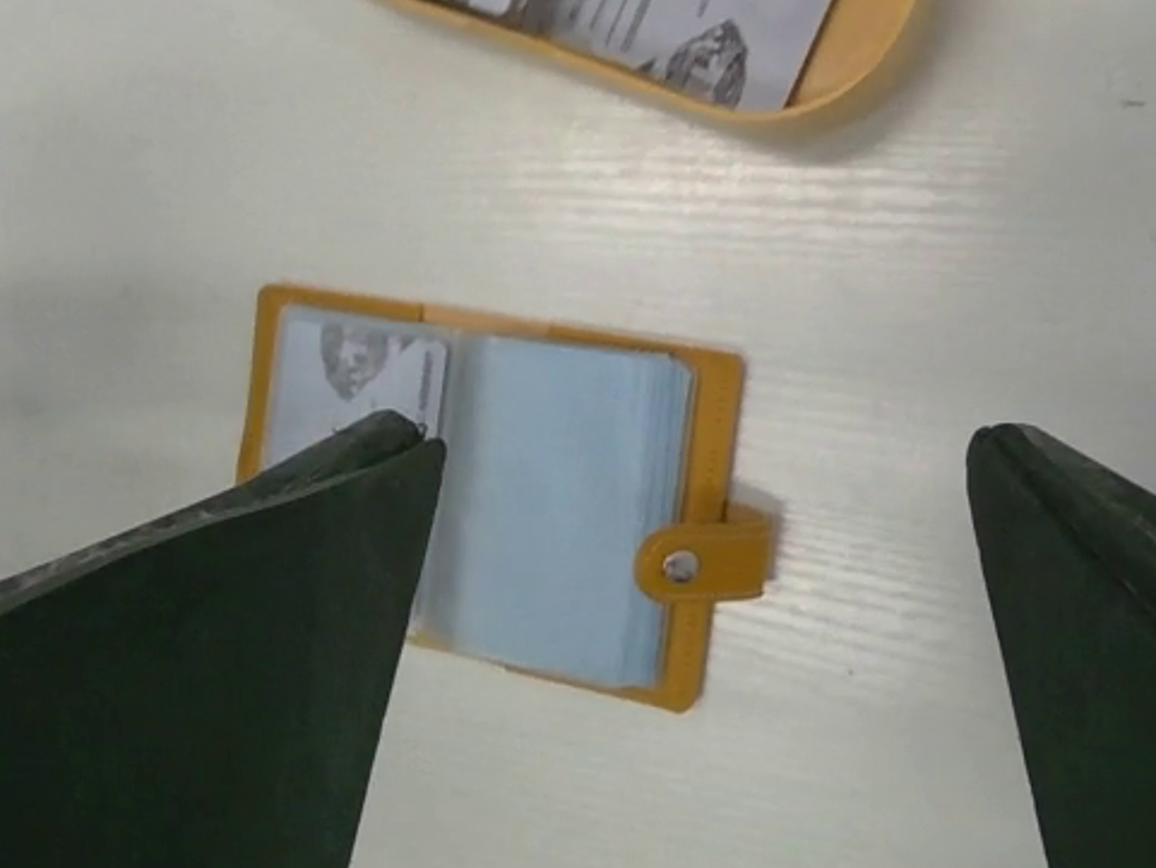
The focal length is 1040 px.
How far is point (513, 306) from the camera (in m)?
0.31
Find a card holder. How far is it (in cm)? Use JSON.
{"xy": [683, 556], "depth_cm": 27.0}
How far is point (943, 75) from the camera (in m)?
0.28
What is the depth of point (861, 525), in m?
0.29
